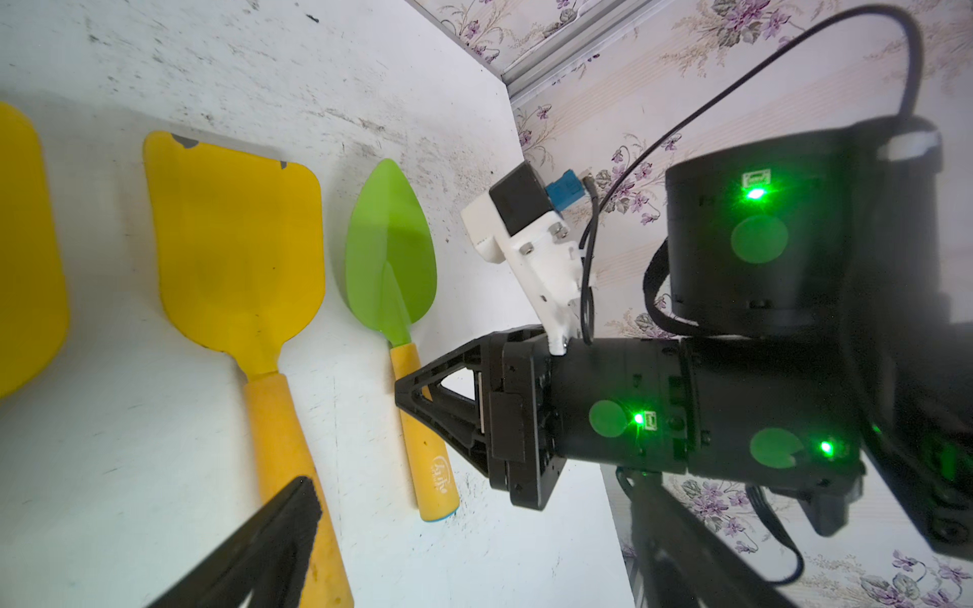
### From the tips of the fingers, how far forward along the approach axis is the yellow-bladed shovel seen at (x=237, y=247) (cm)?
8.8 centimeters.

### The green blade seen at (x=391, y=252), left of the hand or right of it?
Left.

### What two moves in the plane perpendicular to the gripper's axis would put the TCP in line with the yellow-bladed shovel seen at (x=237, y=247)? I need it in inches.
4.4 inches left, then 1.5 inches up.

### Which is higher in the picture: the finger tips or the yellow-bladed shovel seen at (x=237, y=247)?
The yellow-bladed shovel seen at (x=237, y=247).

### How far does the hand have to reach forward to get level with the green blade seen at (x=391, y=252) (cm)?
16.0 centimeters.

